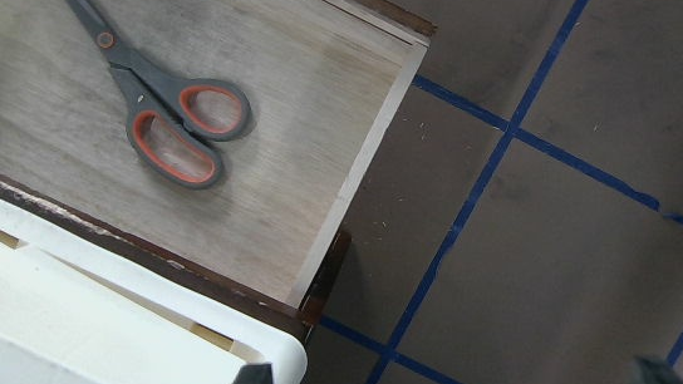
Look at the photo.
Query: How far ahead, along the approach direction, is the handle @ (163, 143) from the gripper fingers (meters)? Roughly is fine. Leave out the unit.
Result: 0.24
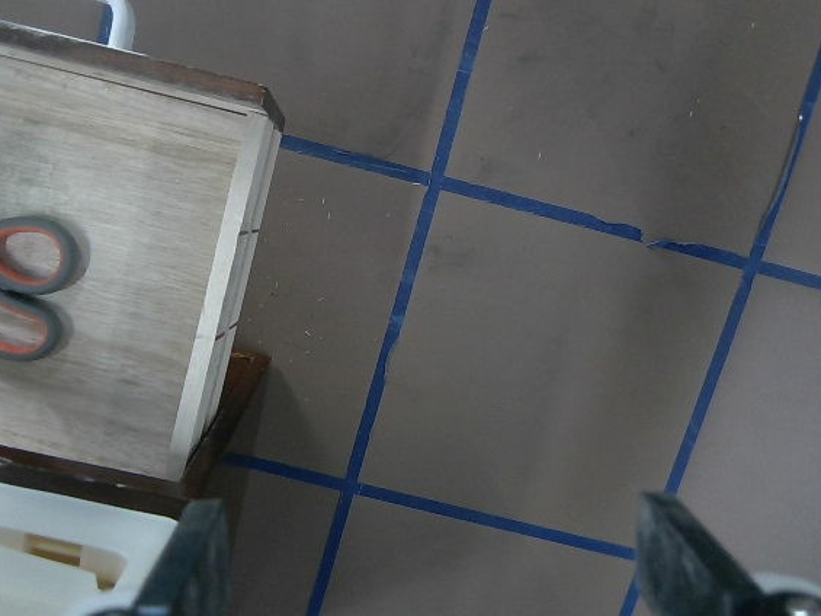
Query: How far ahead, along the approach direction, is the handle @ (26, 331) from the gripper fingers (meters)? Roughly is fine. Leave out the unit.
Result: 0.20
